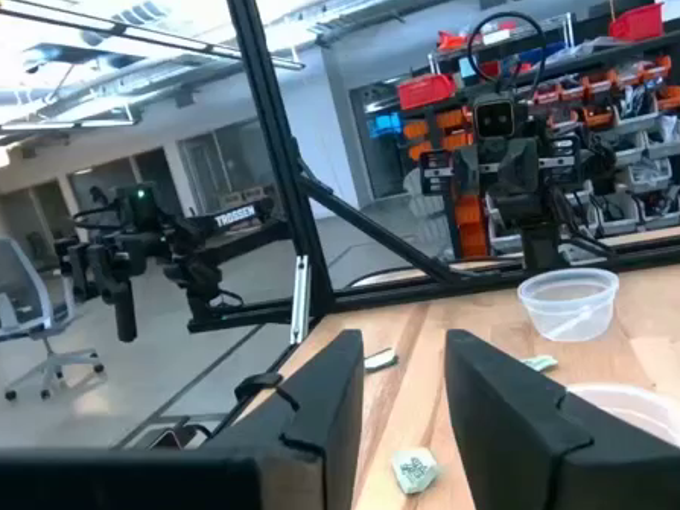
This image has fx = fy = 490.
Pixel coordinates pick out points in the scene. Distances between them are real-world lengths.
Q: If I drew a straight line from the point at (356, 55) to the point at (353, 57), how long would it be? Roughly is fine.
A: 35 mm.
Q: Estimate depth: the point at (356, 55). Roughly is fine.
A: 5214 mm.
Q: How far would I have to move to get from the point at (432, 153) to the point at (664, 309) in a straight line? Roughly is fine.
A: 320 mm.
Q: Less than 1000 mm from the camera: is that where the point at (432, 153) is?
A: Yes.
